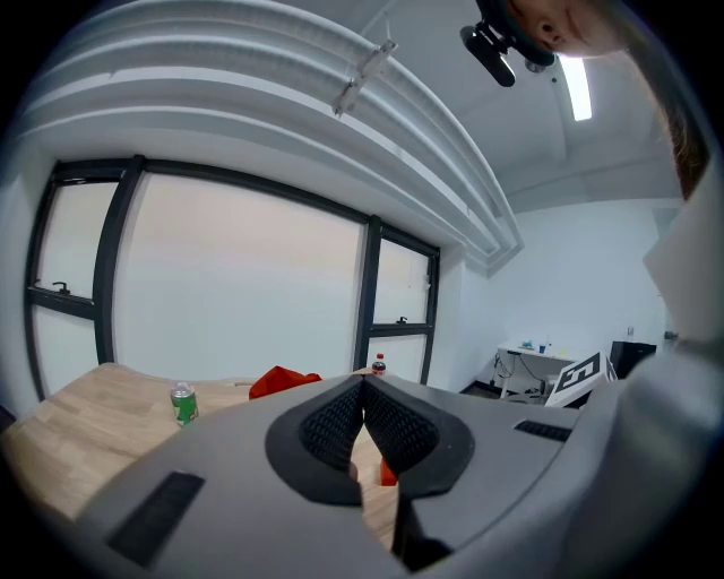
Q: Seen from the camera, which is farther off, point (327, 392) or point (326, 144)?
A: Point (326, 144) sits farther back.
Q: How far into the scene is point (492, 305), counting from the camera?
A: 207.8cm or so.
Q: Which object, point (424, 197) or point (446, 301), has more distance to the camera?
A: Point (446, 301) sits farther back.
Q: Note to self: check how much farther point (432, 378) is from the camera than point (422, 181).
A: Estimated 62.0cm.
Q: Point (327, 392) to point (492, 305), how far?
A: Looks like 275.7cm.
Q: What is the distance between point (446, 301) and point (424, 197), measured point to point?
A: That's roughly 104.6cm.
